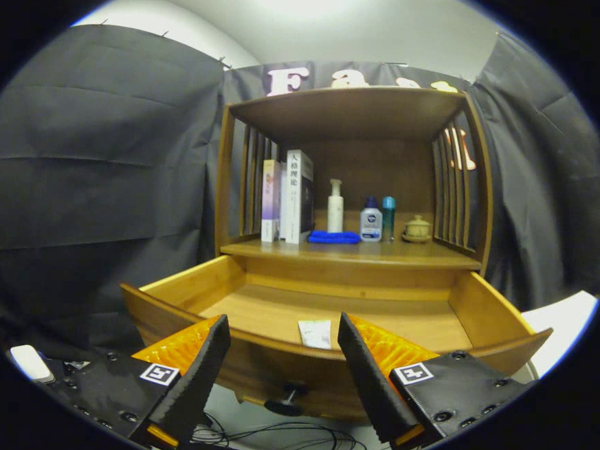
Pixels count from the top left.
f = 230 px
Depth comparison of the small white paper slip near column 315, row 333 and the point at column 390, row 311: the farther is the point at column 390, row 311.
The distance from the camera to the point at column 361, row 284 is 44.2 centimeters.
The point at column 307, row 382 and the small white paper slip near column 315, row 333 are 15.8 centimeters apart.
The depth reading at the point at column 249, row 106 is 45.6 centimeters.
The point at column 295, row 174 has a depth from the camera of 55.1 centimeters.
